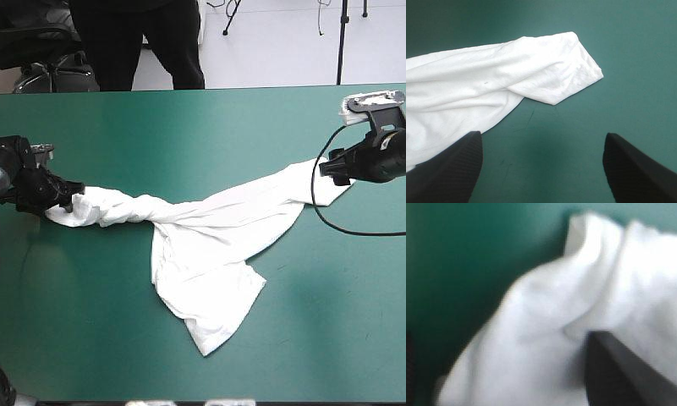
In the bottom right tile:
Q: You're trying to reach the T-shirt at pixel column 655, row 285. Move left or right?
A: Right
